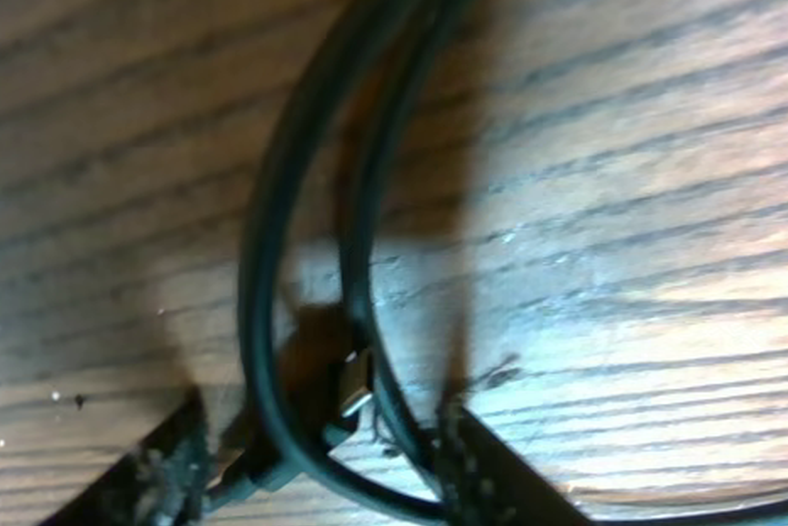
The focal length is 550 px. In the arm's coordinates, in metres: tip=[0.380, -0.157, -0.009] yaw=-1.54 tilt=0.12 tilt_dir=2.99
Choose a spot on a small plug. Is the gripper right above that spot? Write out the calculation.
Small plug: at (352, 388)
Going straight down, the gripper lands at: (323, 430)
Offset right in the picture ≈ 0.004 m
Offset up in the picture ≈ 0.015 m
Picture right, in the arm's axes = (cos(yaw), sin(yaw)) = (cos(-1.54), sin(-1.54)) = (0.031, -1.000)
Picture up, in the arm's axes = (-sin(yaw), cos(yaw)) = (1.000, 0.031)
Move = offset right × picture right + offset up × picture up = 0.004 × (0.031, -1.000) + 0.015 × (1.000, 0.031) = (0.015, -0.004) m
Target = tip + move = (0.380, -0.157) + (0.015, -0.004) = (0.395, -0.161) m
Distance to move = √(0.015² + (-0.004)²) = 0.016 m
Lined up (within 0.02 m)? 0.016 < 0.02, so yes
